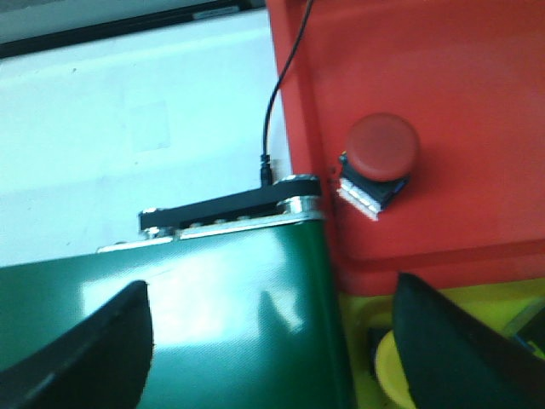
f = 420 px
Report the depth value at the surface at (302, 118). (Unit: centimetres) Write numbers in words. twenty-eight centimetres
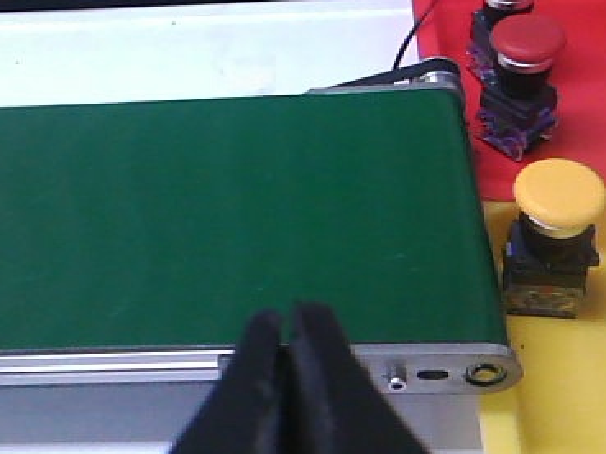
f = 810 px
Report the depth value at the surface at (138, 188). (Unit: centimetres) Write numbers in words. thirty-seven centimetres
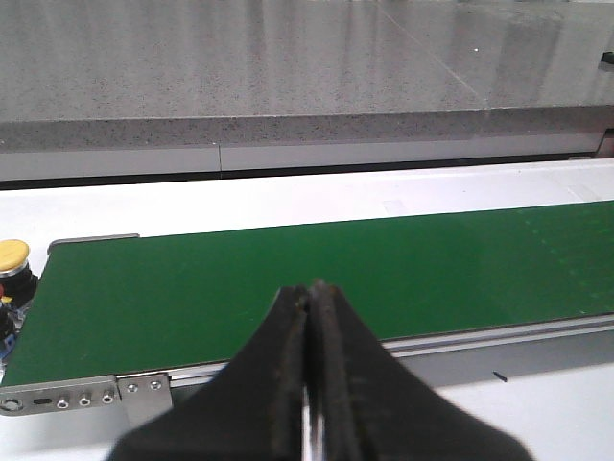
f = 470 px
Report the depth value at the surface at (507, 406). (Unit: centimetres) Write numbers in words. forty centimetres
